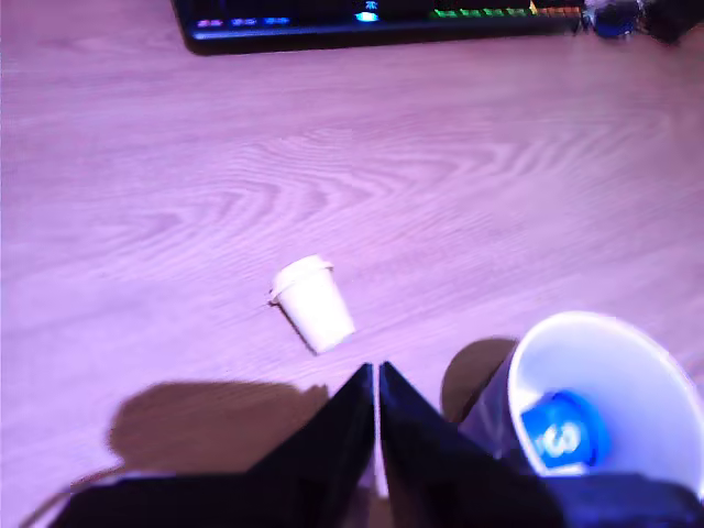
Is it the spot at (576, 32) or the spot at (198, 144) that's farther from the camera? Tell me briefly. The spot at (576, 32) is further away.
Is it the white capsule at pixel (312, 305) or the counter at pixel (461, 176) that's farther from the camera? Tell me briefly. The counter is further away.
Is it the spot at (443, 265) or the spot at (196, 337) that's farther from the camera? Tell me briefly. The spot at (443, 265) is further away.
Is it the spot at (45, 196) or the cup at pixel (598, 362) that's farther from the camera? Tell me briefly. The spot at (45, 196) is further away.
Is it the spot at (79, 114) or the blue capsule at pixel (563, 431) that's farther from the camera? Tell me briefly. The spot at (79, 114) is further away.
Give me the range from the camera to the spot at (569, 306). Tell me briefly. I'd say 12.1 inches.
